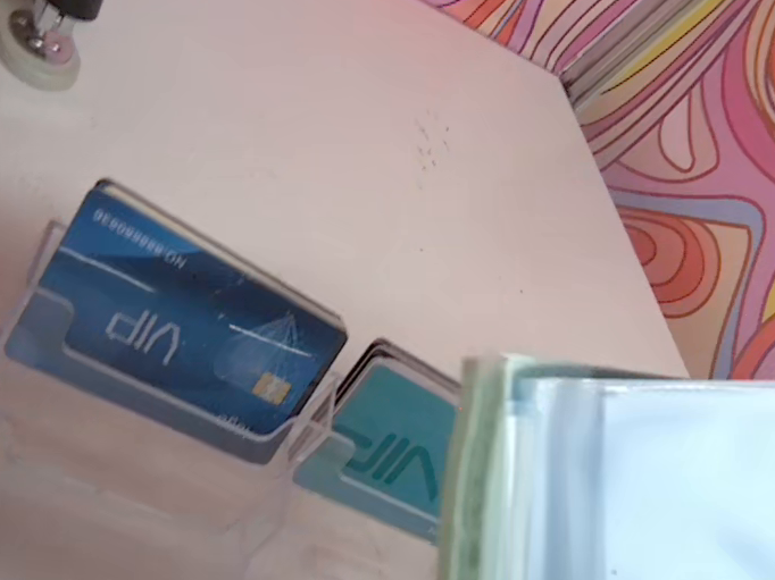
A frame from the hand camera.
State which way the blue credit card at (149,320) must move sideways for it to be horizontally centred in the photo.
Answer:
right
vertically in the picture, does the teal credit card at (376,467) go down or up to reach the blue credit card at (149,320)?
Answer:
up
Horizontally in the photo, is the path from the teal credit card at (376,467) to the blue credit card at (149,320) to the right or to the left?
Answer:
left
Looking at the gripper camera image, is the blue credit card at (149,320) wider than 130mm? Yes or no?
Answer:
no
